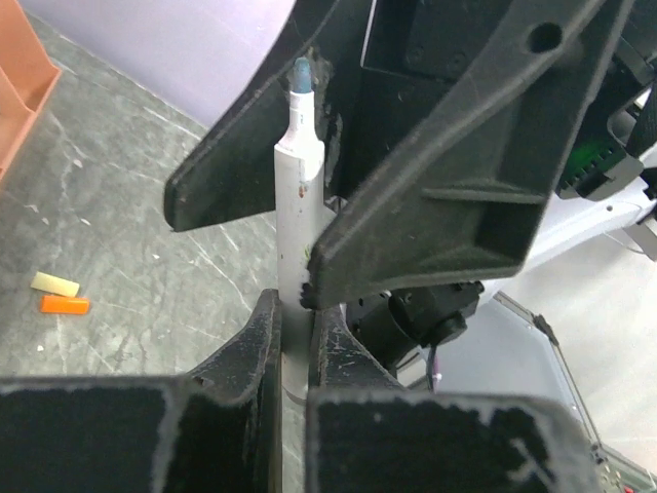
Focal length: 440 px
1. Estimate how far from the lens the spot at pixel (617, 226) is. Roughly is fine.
17 in
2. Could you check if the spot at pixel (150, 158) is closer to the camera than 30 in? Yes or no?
Yes
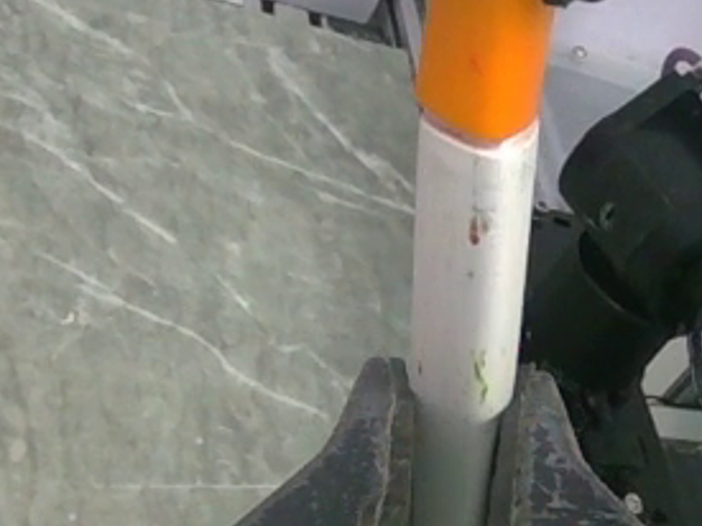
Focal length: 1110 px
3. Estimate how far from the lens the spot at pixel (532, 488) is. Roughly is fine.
4 in
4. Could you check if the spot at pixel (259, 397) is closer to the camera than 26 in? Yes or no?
Yes
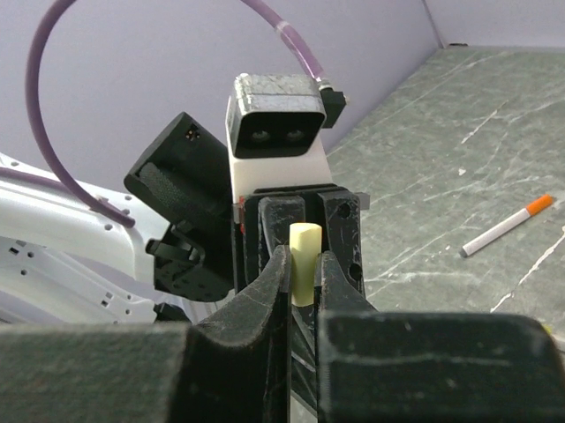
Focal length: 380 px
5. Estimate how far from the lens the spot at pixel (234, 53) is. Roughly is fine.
28 in
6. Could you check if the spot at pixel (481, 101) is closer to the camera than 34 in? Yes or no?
Yes
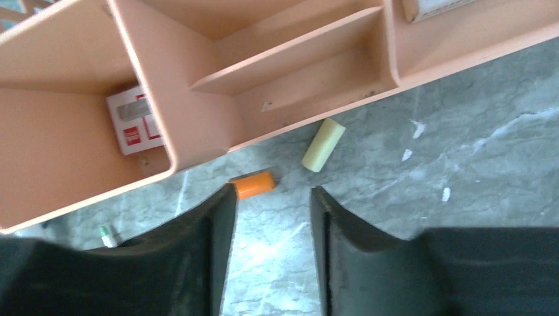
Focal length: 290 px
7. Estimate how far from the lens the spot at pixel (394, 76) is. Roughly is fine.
5 in
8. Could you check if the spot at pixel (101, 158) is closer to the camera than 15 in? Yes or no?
Yes
